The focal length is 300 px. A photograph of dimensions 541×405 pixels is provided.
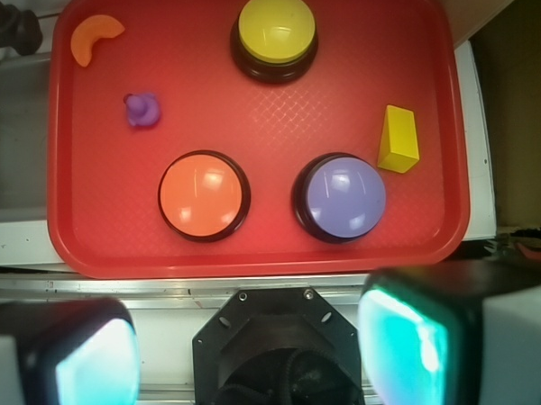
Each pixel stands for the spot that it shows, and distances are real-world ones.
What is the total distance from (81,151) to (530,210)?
45.8 centimetres

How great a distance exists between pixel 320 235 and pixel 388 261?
7.1cm

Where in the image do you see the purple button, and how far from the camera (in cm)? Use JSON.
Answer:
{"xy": [340, 195], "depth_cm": 26.2}

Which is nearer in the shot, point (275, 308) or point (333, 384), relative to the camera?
point (333, 384)

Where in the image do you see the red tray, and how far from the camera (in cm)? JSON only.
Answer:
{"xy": [275, 255], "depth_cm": 28.3}

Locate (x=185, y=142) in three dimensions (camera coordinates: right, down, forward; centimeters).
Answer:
(-8.2, -5.8, 28.4)

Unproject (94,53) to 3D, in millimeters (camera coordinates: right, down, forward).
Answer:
(-178, -153, 283)

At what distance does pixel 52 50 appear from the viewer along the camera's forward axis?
267 millimetres

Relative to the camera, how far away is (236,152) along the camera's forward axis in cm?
28.8

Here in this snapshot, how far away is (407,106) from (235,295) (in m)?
0.25

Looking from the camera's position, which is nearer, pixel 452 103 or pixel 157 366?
pixel 157 366

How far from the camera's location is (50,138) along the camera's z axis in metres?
0.26

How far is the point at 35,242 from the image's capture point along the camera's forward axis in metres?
0.27

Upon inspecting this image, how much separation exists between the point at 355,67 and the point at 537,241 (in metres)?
0.26

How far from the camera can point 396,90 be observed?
0.31 m

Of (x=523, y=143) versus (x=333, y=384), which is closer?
(x=333, y=384)

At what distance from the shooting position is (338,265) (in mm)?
278

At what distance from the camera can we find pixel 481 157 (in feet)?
1.04

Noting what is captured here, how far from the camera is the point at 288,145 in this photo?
0.29 meters

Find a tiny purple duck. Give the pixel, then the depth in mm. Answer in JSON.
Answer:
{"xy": [143, 110], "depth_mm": 266}

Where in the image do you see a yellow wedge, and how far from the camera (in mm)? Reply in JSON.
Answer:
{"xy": [399, 138], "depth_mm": 285}

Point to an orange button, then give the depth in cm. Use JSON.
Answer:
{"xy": [203, 193], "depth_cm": 24.8}

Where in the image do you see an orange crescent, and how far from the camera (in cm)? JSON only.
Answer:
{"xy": [93, 36], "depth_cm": 27.5}
